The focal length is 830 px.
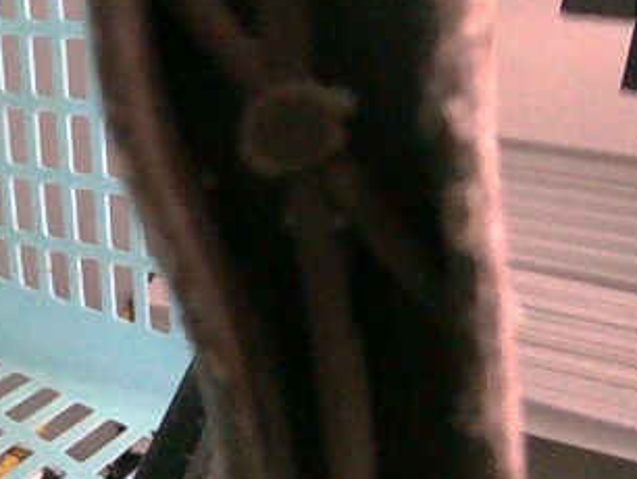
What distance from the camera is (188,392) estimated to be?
0.292 feet

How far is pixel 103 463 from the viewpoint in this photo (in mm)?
265

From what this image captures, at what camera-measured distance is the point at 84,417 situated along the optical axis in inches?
11.20

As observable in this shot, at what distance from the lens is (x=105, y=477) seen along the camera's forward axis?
260 millimetres

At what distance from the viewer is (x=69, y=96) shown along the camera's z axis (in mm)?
273

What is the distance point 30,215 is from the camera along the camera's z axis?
0.976 feet
